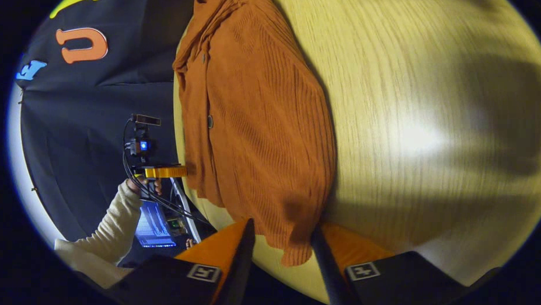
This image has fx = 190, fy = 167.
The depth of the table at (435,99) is 2.3 inches.
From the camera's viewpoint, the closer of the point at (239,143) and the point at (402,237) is the point at (402,237).
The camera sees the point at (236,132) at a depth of 7.9 inches.
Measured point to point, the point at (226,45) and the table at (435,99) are 9.5 inches apart.
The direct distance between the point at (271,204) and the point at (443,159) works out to 5.8 inches.
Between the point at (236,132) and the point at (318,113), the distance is 4.4 inches.
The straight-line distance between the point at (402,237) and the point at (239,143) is 7.0 inches.
